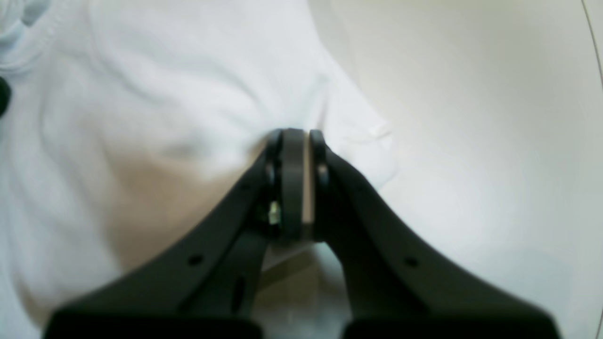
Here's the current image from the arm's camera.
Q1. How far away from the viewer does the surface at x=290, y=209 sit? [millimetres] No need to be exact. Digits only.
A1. 90

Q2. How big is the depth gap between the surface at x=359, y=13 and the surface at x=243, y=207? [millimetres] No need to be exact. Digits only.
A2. 73

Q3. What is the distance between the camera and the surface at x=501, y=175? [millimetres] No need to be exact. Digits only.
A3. 139

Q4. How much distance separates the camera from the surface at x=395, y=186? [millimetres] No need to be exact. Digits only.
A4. 142

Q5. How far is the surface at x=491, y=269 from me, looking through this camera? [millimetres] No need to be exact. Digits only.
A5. 136

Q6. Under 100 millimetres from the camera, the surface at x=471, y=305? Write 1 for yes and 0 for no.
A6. 1

